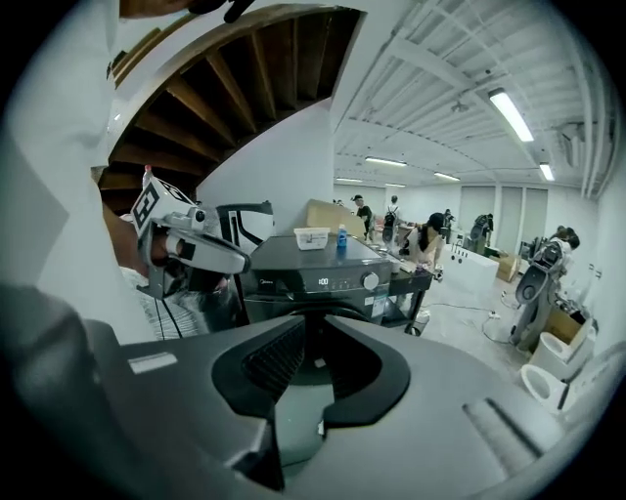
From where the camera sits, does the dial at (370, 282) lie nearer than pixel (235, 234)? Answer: Yes.
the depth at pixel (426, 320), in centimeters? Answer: Maybe 125.4 cm.
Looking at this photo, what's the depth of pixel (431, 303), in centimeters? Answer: That's 186.3 cm.
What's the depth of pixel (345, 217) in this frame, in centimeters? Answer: 138.8 cm.
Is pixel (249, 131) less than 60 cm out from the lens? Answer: No.
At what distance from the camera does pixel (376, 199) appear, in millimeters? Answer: About 5990 mm from the camera.
